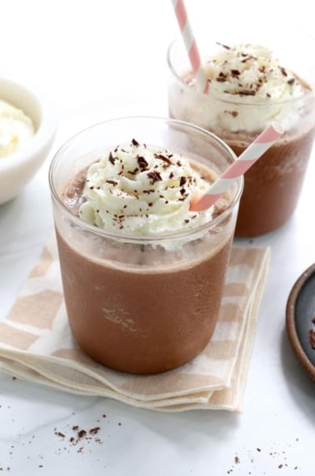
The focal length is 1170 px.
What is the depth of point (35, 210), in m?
0.657
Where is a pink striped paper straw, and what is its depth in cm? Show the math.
Position in the image: (237, 167)
Endpoints: (194, 210), (280, 126)
Size in pixels = √((280 − 194)² + (210 − 126)²) = 120 px
Actual size ≈ 5.2 cm
Distance = focal length × actual size ÷ size in pixels = 1170 × 5.2 ÷ 120 = 50.7 cm
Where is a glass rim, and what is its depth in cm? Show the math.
Position in the image: (142, 237)
Endpoints: (48, 182), (242, 192)
Size in pixels = √((242 − 48)² + (192 − 182)²) = 194 px
Actual size ≈ 8.3 cm
Distance = focal length × actual size ÷ size in pixels = 1170 × 8.3 ÷ 194 = 50.1 cm
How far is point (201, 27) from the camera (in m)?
0.658
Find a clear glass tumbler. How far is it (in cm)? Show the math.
Position in the image: (149, 270)
Endpoints: (137, 119), (144, 372)
Size in pixels = √((144 − 137)² + (372 − 119)²) = 253 px
Actual size ≈ 11.4 cm
Distance = focal length × actual size ÷ size in pixels = 1170 × 11.4 ÷ 253 = 52.7 cm
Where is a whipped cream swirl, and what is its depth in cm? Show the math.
Position in the image: (142, 191)
Endpoints: (84, 189), (212, 208)
Size in pixels = √((212 − 84)² + (208 − 189)²) = 129 px
Actual size ≈ 5.7 cm
Distance = focal length × actual size ÷ size in pixels = 1170 × 5.7 ÷ 129 = 51.7 cm
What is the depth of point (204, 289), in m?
0.530
